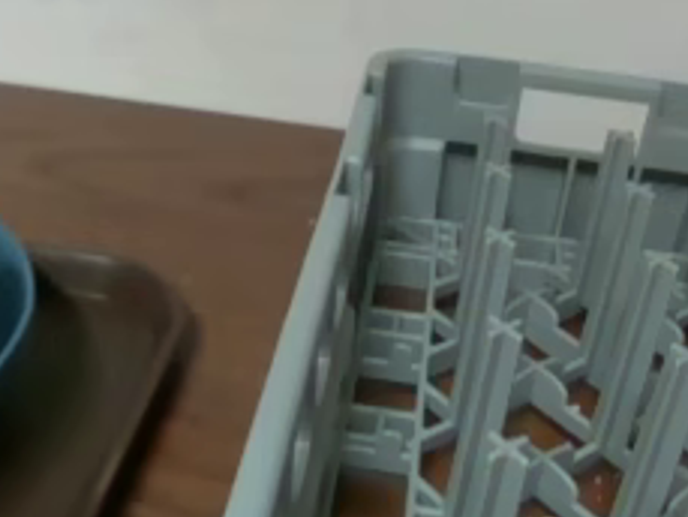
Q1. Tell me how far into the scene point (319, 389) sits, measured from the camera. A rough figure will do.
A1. That's 27 centimeters.

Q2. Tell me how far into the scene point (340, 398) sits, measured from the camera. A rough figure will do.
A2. That's 33 centimeters.

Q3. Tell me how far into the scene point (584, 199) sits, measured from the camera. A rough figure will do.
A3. That's 47 centimeters.

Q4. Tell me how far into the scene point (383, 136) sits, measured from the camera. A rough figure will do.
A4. That's 46 centimeters.

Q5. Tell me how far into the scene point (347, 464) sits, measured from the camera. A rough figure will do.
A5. That's 34 centimeters.

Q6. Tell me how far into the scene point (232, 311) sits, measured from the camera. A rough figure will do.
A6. That's 44 centimeters.

